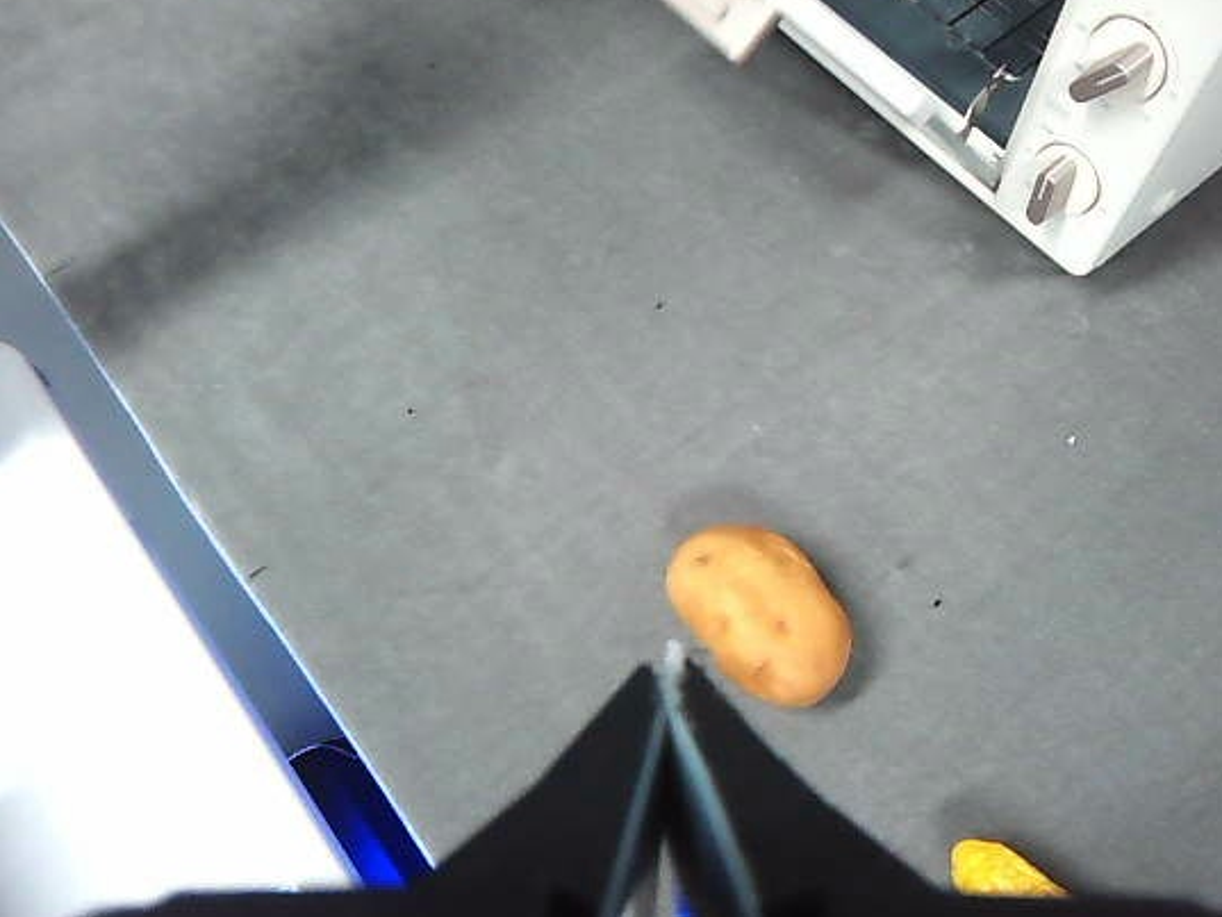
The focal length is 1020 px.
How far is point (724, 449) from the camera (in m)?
0.523
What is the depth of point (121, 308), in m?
0.553
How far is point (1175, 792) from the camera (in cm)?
45.9
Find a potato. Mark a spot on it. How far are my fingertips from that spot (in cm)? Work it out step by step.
Where the fingertips would meet: pixel (679, 736), depth ≈ 12.3 cm
Potato: pixel (747, 590), depth ≈ 44.0 cm
Forward = object depth − fingertip depth = 44.0 − 12.3 = 31.7 cm
Right of the fingertips ≈ 3.2 cm
Down from the fingertips ≈ 1.3 cm
Total distance = √(forward² + right² + down²) = √(31.7² + 3.2² + 1.3²) = 31.9 cm
